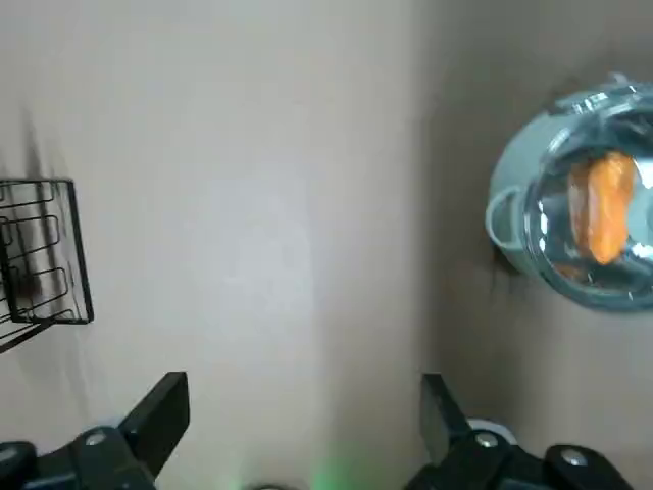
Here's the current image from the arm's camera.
the point at (132, 378) range from camera	66.2 centimetres
straight-line distance the point at (302, 107) to the point at (266, 140)	6.7 centimetres
the point at (368, 156) or the point at (317, 432) farther away	the point at (317, 432)
